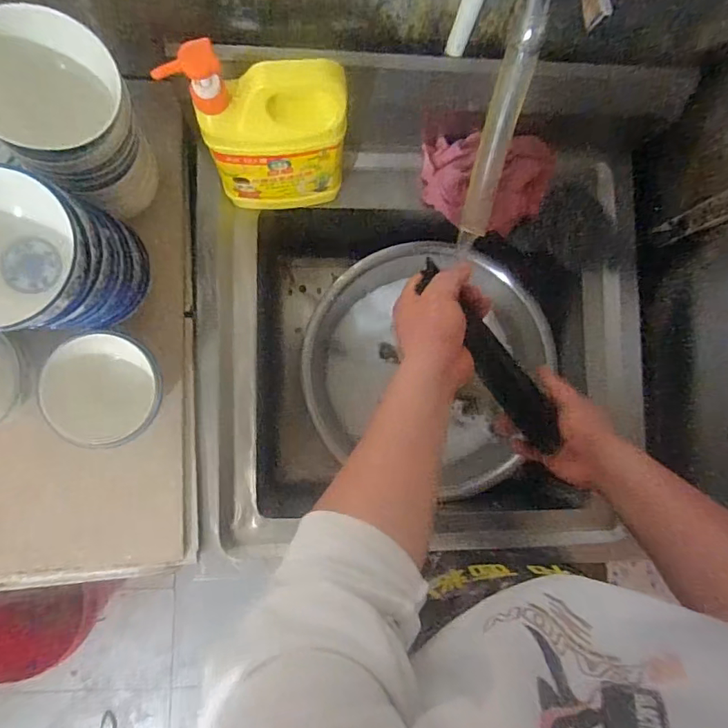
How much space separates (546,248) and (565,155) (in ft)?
0.400

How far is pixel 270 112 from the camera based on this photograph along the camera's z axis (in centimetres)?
47.5

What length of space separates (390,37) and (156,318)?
0.426m

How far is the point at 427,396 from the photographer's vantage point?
431 millimetres

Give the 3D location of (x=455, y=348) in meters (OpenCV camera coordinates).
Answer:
(0.083, -0.014, 0.454)

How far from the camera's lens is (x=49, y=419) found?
1.749 ft

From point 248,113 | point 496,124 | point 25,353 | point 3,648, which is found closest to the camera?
point 496,124

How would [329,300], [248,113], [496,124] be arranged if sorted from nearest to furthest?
[496,124], [248,113], [329,300]

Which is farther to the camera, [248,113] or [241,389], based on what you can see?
[241,389]

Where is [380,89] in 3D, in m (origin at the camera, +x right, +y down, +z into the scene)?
(0.022, -0.355, 0.644)

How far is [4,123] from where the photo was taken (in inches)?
15.62

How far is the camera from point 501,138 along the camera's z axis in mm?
376

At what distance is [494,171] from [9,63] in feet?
1.311

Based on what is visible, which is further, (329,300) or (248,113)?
(329,300)

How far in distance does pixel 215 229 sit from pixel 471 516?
1.830 feet

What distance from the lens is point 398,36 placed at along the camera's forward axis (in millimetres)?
562

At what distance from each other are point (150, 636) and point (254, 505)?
3.119ft

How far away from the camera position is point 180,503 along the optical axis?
610 millimetres

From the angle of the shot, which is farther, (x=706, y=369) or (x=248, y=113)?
(x=706, y=369)

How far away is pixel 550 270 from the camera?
2.338 feet

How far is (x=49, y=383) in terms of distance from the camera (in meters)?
0.534

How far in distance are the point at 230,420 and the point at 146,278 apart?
203 mm

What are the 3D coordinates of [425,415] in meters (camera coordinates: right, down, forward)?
(0.053, 0.044, 0.427)
